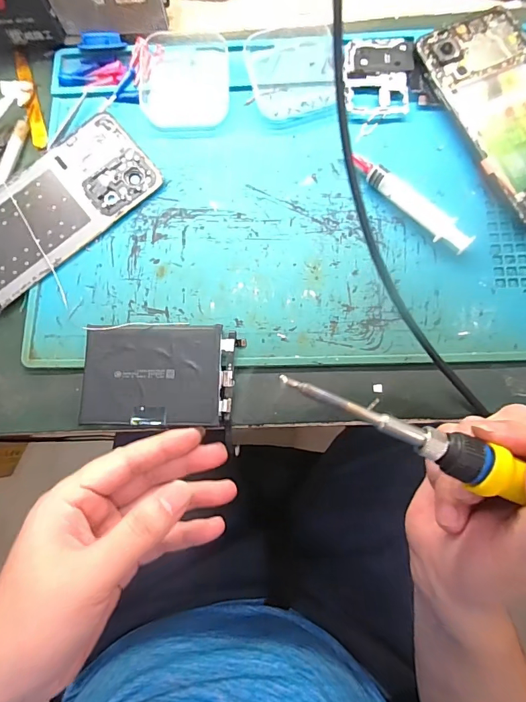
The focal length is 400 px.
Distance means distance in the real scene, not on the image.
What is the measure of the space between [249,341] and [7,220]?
0.622 ft

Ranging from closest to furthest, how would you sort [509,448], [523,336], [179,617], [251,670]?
[509,448] → [523,336] → [251,670] → [179,617]

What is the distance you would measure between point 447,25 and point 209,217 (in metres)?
0.219

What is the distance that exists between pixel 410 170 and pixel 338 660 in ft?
1.360

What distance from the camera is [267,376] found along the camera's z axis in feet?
0.852

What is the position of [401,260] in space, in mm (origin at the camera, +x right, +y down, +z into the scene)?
(92, -60, 268)

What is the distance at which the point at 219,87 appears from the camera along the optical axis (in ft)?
0.972

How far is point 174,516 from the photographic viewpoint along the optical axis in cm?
21.4

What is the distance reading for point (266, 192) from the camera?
0.284 meters

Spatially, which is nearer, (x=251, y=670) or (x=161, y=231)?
(x=161, y=231)

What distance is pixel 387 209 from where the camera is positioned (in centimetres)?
27.4

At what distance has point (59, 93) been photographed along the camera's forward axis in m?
0.304

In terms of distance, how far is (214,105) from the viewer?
0.969 feet

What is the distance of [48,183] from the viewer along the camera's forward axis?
0.933ft

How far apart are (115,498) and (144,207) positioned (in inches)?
7.61

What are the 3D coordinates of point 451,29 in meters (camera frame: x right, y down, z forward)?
(0.134, -0.228, 0.287)

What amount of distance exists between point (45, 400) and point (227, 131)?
0.741 ft

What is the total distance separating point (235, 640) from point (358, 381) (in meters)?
0.255

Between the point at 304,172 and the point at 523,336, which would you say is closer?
the point at 523,336

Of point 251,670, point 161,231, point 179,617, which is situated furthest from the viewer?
point 179,617

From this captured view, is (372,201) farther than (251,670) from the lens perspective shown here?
No

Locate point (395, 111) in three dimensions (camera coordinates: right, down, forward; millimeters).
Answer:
(94, -170, 286)

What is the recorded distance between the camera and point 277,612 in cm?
39.2
